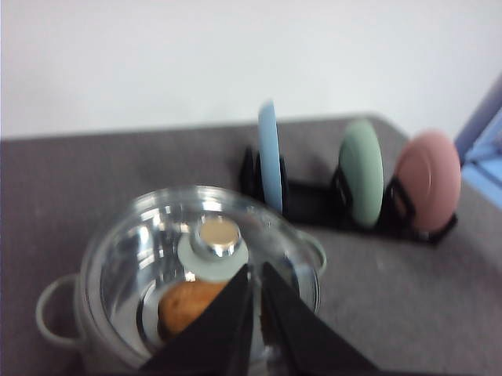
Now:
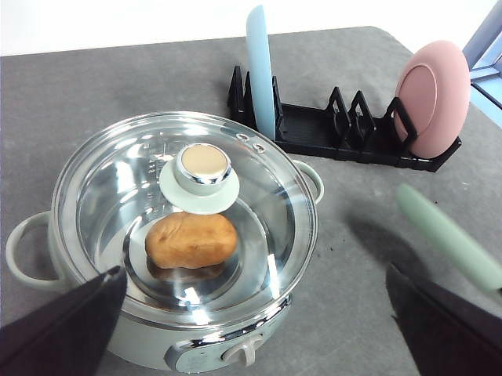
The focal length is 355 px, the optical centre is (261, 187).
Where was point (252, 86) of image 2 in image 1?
[262, 166]
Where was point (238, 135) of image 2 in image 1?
[249, 209]
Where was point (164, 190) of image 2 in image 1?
[181, 258]
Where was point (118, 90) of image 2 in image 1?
[141, 165]
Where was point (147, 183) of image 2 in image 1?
[163, 250]
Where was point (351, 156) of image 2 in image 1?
[353, 228]
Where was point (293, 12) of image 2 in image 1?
[299, 100]
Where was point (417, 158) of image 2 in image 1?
[417, 233]
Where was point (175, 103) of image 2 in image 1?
[191, 178]
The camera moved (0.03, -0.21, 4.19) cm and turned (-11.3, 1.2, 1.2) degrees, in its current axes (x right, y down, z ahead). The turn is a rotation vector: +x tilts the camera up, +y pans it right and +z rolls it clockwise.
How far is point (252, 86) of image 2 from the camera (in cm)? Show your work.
Same point in image 1: (262, 166)
Lens distortion: small
Corrected for the turn = (262, 166) rotated by (11.3, -1.2, -1.2) degrees = (253, 94)
Parallax in y = 94 - 86 = 8 px, too small to triangulate
Estimated depth ≈ 49.1 cm
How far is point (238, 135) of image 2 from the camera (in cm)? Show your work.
Same point in image 1: (249, 209)
Lens distortion: small
Corrected for the turn = (249, 209) rotated by (11.3, -1.2, -1.2) degrees = (241, 139)
Parallax in y = 139 - 135 = 4 px, too small to triangulate
Estimated depth ≈ 40.7 cm
